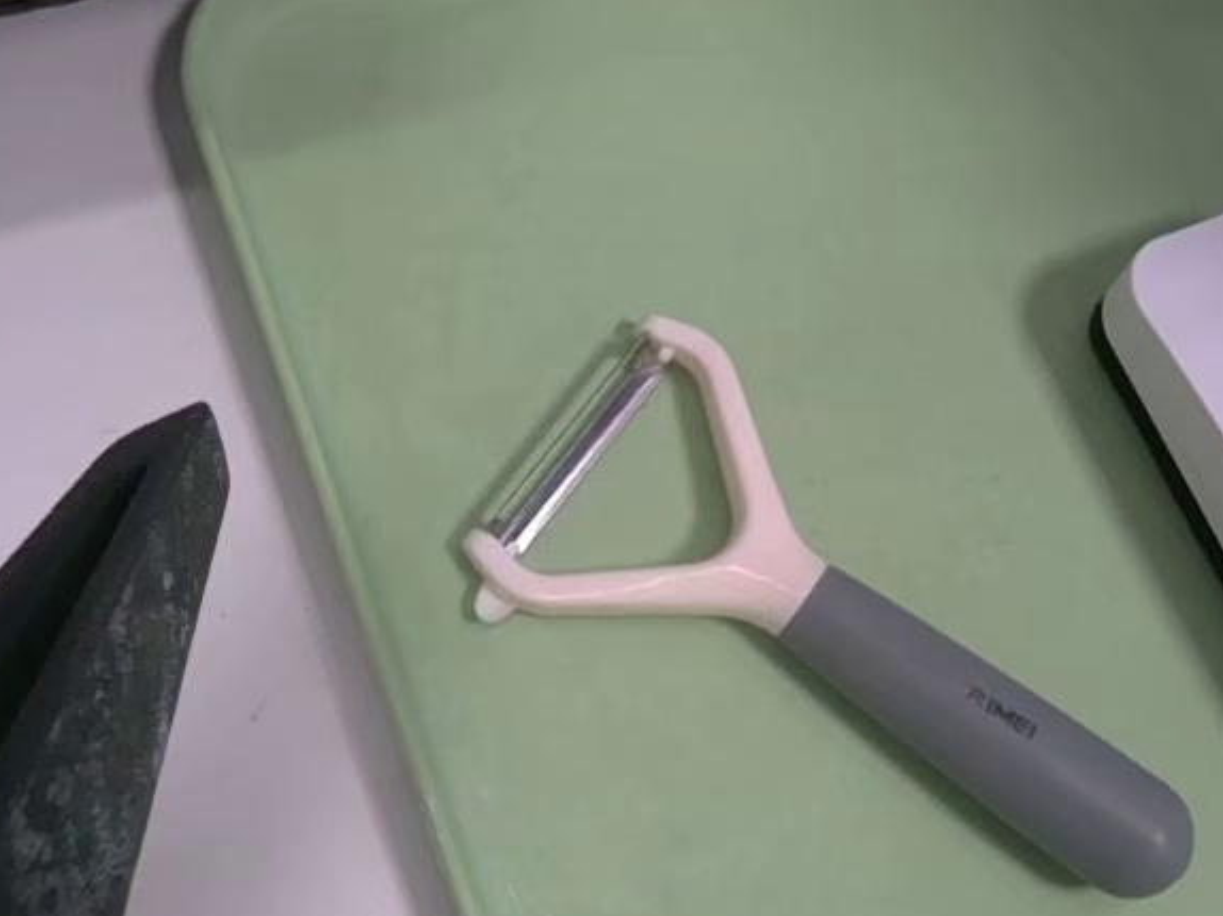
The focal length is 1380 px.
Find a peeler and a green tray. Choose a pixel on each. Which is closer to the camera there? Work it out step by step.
Peeler: at (1008, 746), depth: about 24.6 cm
Green tray: at (800, 96), depth: about 30.6 cm
Compare the depths: 24.6 < 30.6
Closer to the camera: peeler
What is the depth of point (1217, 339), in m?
0.272
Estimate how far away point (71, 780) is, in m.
0.085
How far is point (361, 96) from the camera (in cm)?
28.7
